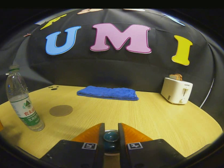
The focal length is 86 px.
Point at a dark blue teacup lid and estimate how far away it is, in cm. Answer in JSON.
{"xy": [111, 140], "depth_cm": 9.5}
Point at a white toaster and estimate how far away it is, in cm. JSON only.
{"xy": [176, 90], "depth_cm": 37.3}
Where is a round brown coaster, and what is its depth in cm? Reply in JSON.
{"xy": [61, 110], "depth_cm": 30.3}
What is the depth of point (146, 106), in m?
0.392
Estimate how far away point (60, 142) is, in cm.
6.3
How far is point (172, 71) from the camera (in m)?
0.479
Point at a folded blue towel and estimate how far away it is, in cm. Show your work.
Location: (108, 92)
Edge pixels: (77, 91), (136, 94)
Size in pixels = √((136 - 77)² + (94 - 91)²) = 59 px
Real size ≈ 36.2 cm
Distance from the camera = focal length × real size / size in pixels = 86 × 36.2 / 59 = 52.8 cm
